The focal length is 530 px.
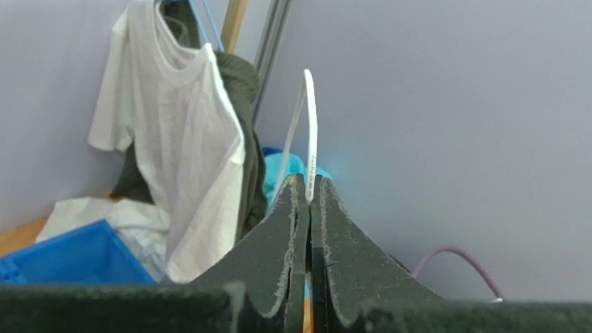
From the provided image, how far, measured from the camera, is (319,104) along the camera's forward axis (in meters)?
1.08

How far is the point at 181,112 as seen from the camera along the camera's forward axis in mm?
671

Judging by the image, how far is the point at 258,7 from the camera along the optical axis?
3.405ft

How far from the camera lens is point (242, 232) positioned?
0.65 meters

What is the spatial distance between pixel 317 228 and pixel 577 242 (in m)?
0.83

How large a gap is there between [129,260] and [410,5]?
2.021 feet

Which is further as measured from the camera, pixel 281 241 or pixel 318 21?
pixel 318 21

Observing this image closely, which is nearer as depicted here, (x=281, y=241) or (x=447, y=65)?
(x=281, y=241)

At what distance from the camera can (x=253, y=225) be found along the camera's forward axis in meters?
0.66

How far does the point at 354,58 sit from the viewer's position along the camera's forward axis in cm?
99.5

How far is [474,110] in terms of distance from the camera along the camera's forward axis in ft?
2.83

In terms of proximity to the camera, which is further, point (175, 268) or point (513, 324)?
point (175, 268)

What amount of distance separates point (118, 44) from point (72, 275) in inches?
14.49

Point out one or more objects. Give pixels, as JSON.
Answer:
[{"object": "white cable", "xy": [310, 119]}]

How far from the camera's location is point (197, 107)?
0.62 metres

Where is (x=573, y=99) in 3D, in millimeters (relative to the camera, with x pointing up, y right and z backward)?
(99, 411, -756)

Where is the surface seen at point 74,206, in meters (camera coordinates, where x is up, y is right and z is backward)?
(-0.069, -0.392, -0.950)

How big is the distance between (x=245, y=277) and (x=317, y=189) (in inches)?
2.07
